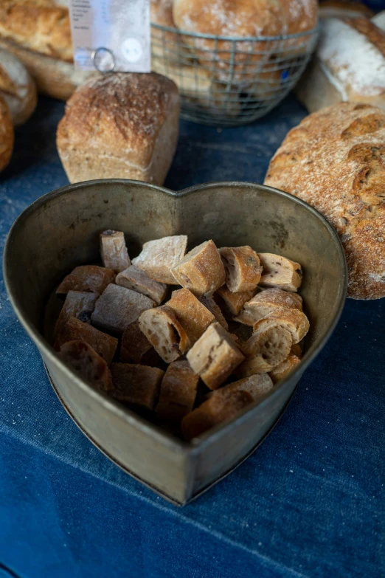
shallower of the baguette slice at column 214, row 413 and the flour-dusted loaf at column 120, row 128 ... The baguette slice.
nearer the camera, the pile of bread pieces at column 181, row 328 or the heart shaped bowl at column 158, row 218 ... The pile of bread pieces.
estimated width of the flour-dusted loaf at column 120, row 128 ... 0.117 metres.
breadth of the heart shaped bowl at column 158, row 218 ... 0.237 metres.
